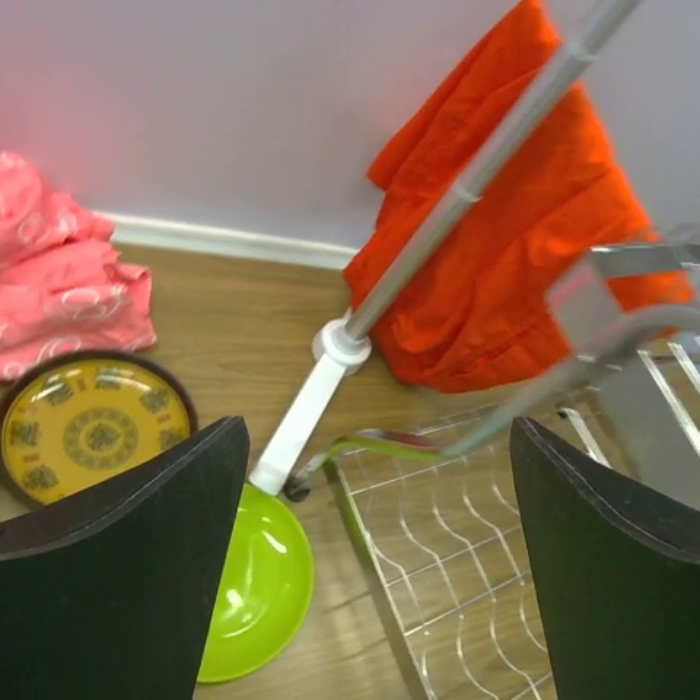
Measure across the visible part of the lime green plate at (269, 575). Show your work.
Real size ≈ 12.9 cm
Opposite edges: (245, 674), (285, 507)
Apparent size = sqrt((285 - 245)^2 + (674 - 507)^2) = 172 px
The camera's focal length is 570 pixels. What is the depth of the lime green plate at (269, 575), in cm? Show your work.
Distance = focal length * real size / apparent size = 570 * 12.9 / 172 = 42.8 cm
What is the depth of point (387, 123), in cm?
56.9
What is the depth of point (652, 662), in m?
0.068
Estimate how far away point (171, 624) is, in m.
0.102
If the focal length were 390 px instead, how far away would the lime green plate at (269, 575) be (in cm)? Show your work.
Distance = focal length * real size / apparent size = 390 * 12.9 / 172 = 29.2 cm
